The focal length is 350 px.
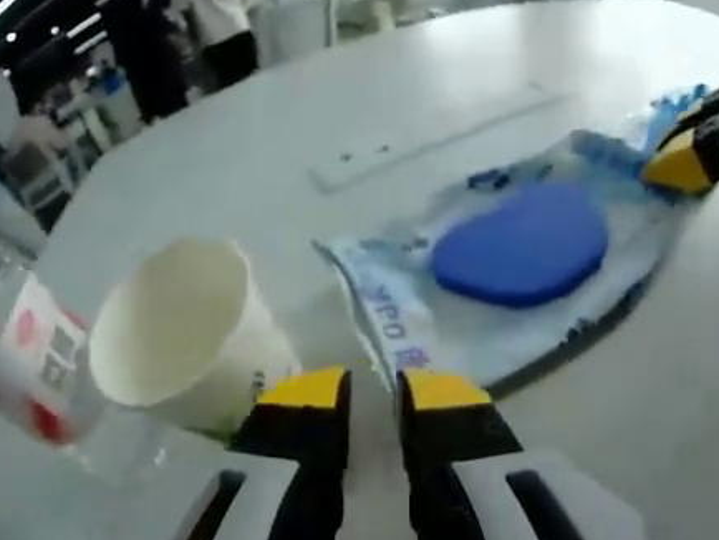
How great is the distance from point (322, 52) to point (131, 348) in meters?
0.806

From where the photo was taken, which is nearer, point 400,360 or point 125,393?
point 125,393

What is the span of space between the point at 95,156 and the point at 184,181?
2.953m

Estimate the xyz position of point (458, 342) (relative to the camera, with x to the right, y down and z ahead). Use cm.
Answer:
(4.4, 3.3, 15.2)

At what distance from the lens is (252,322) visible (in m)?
0.101

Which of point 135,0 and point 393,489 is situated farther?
point 135,0

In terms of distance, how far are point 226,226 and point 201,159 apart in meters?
0.190

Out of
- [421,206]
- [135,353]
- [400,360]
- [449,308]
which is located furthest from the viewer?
[421,206]

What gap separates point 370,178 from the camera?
267 mm

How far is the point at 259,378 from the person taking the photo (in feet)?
0.347

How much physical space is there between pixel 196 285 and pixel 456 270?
118 millimetres

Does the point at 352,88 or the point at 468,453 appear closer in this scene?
the point at 468,453

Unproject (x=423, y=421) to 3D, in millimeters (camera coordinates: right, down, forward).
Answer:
(17, 41, 87)

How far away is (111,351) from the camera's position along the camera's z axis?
3.92 inches

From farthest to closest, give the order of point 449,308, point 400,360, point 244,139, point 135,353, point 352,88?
point 352,88
point 244,139
point 449,308
point 400,360
point 135,353

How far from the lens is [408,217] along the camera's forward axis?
22.1cm

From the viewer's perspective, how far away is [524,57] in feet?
1.292

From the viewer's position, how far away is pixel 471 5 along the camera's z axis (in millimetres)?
1814

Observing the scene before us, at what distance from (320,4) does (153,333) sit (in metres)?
1.502

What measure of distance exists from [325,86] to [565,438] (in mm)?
515

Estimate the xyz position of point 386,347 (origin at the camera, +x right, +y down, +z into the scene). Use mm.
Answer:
(11, 32, 142)

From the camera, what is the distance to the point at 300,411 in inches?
3.60

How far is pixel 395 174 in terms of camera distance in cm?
26.1
